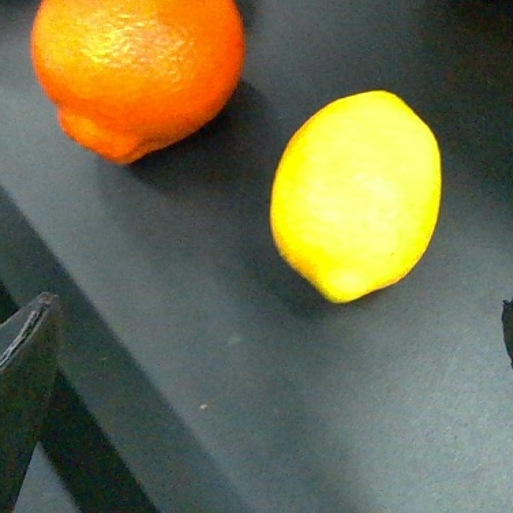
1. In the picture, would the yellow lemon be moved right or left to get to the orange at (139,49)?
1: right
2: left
2
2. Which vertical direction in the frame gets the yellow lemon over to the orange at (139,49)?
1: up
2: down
1
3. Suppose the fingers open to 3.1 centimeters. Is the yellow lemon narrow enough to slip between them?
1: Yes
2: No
2
